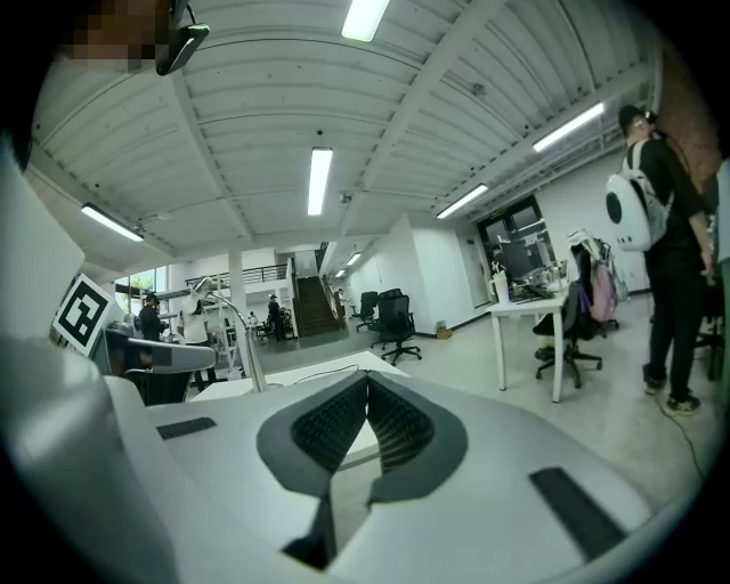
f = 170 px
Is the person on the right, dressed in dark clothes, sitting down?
No, they're standing.
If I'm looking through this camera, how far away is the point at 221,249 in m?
2.97 metres
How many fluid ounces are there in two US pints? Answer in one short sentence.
Two US pints make 32 US fluid ounces.
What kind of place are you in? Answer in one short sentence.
I'm in a large indoor workspace with desks, office chairs and a staircase at the back.
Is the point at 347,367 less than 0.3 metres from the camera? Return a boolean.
false
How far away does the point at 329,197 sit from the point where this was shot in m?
2.72 metres
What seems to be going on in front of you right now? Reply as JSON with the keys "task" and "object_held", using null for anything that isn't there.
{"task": "no clear manipulation task; the gripper is empty with its fingertips together", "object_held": null}
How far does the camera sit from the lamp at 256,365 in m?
0.46 metres
